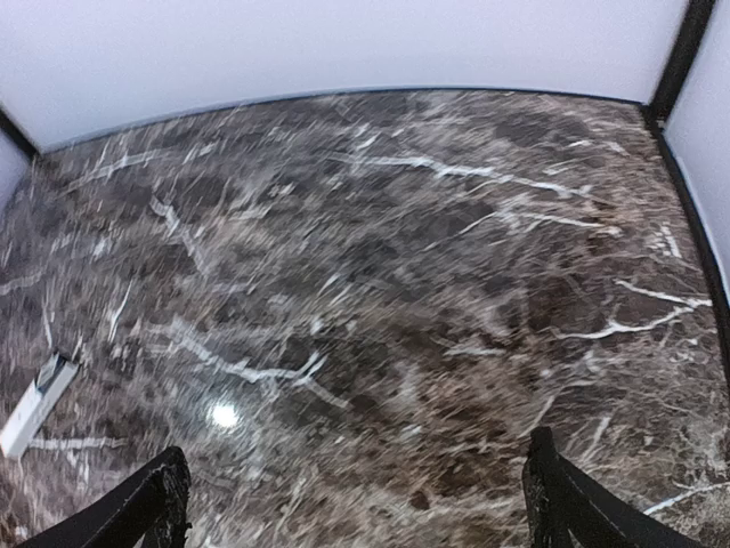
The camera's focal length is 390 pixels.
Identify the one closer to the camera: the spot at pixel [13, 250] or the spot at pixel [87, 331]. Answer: The spot at pixel [87, 331]
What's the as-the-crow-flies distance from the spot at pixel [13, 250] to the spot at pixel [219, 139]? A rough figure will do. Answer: Approximately 16 inches
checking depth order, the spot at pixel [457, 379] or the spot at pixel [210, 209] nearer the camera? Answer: The spot at pixel [457, 379]
